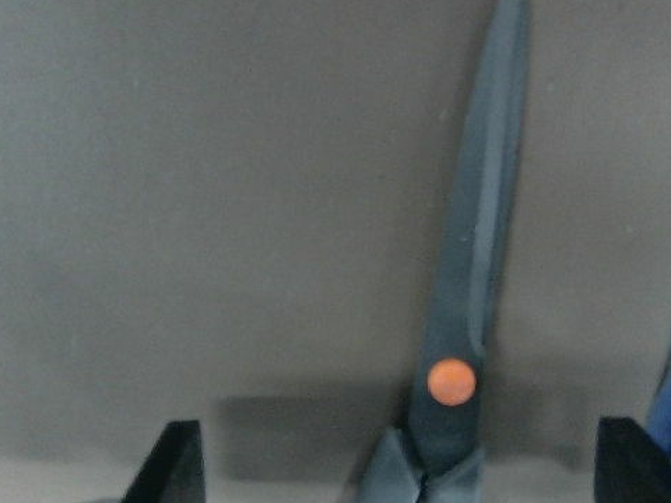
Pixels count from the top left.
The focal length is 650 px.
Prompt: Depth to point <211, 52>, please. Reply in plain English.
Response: 13.3 cm or so.

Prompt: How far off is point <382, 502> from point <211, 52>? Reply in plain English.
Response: Around 10.4 cm.

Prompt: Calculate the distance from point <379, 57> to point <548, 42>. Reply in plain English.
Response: roughly 3.4 cm

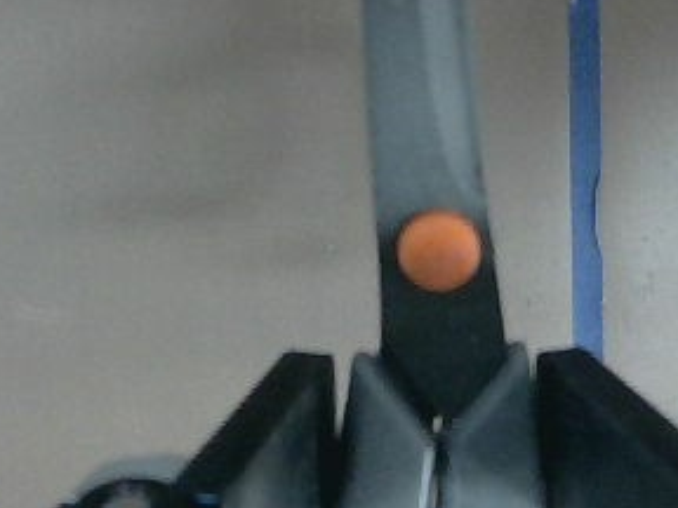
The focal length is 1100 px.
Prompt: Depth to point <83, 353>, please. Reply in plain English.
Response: 37.2 cm or so.

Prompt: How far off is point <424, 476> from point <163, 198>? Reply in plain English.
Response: Around 22.8 cm.

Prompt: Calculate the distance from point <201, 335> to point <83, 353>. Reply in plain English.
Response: roughly 4.0 cm

